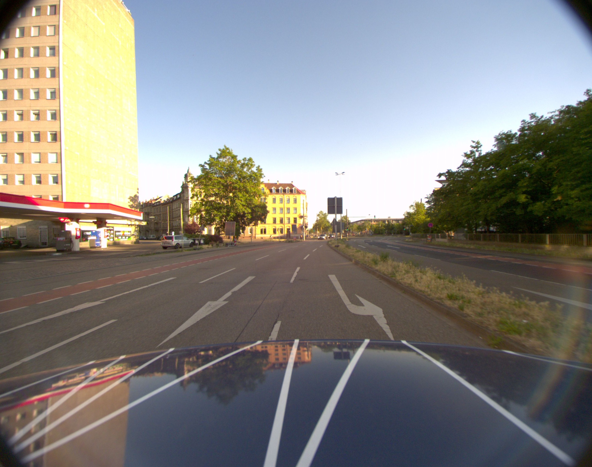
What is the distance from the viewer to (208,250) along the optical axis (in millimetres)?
22990

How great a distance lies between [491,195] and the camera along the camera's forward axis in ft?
58.8

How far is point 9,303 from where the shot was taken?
588cm

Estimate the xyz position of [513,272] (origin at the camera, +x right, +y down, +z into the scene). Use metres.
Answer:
(8.68, 1.48, 8.35)

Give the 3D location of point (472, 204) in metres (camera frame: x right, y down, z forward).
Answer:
(16.43, -2.95, 19.43)

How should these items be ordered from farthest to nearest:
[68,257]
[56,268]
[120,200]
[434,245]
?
[120,200]
[434,245]
[68,257]
[56,268]

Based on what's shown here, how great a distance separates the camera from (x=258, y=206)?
3531cm

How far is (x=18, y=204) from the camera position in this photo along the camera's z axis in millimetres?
14856

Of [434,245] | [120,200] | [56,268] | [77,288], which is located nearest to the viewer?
[77,288]

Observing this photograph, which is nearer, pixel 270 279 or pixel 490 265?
pixel 270 279

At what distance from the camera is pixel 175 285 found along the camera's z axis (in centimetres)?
732

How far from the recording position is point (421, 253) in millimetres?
15760

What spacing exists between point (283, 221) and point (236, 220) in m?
35.4

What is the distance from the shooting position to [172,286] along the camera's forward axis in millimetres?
7282

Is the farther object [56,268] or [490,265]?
[56,268]

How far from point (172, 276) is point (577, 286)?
1421 cm

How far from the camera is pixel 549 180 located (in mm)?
16644

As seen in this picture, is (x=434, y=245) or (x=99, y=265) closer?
(x=99, y=265)

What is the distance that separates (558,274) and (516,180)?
51.4ft

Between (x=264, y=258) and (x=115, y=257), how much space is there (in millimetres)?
12875

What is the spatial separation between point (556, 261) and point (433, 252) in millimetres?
6149

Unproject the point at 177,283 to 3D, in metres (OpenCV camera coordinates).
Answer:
(-4.44, 1.76, 7.70)

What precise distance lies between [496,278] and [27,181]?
47.2 metres
